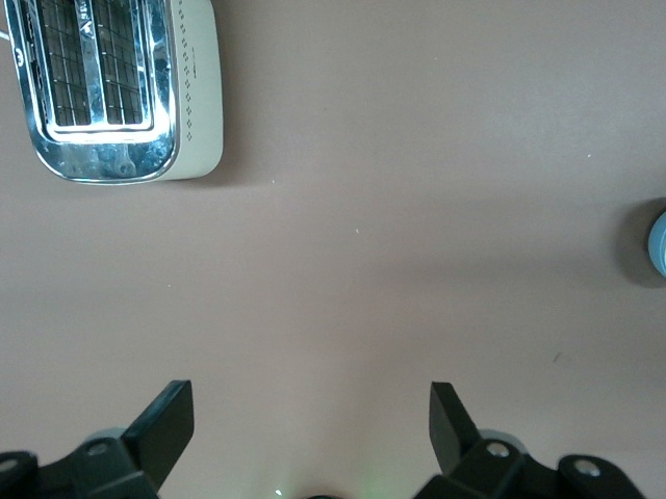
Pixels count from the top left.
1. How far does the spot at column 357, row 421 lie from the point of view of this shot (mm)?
652
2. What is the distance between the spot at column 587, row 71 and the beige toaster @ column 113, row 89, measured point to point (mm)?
583
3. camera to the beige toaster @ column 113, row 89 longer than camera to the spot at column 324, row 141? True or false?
false
